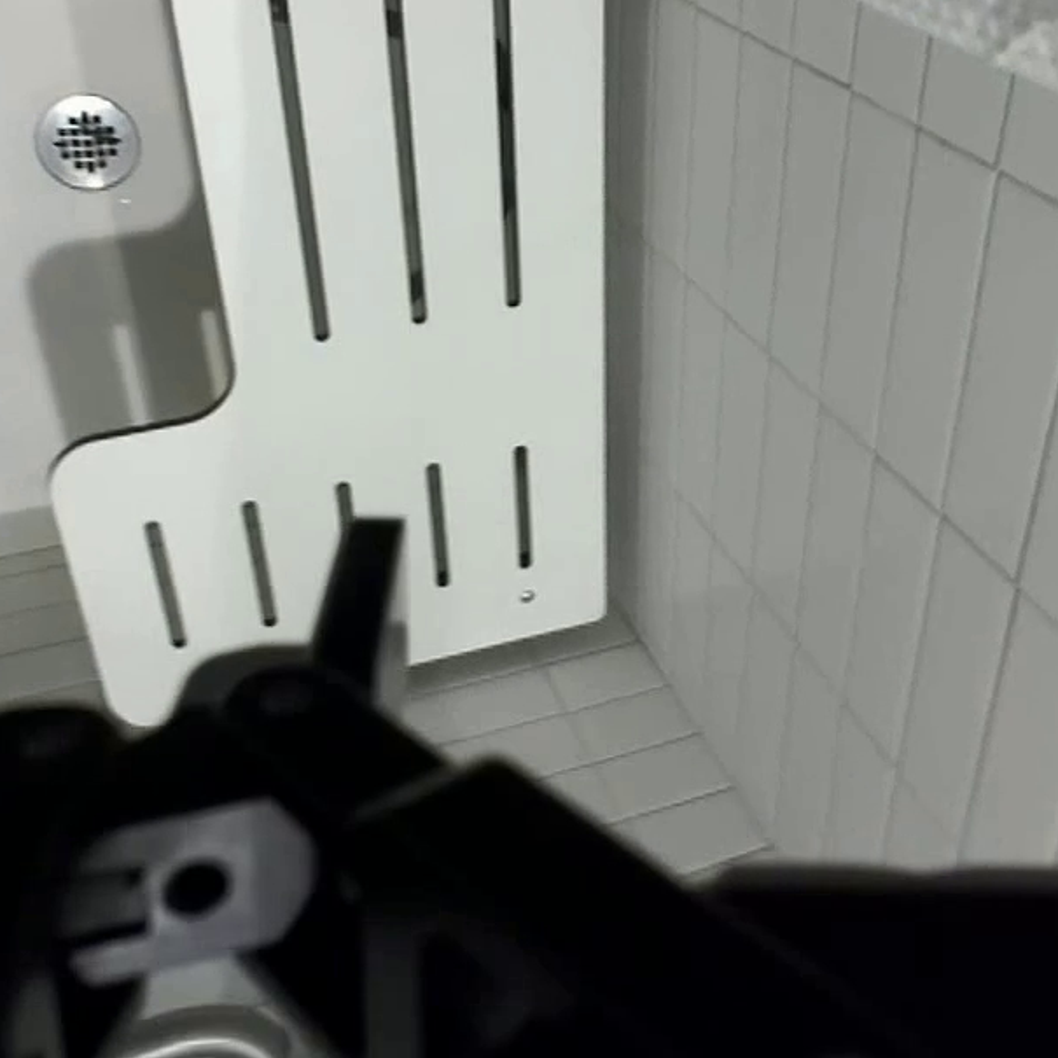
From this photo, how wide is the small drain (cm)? around 11 centimetres
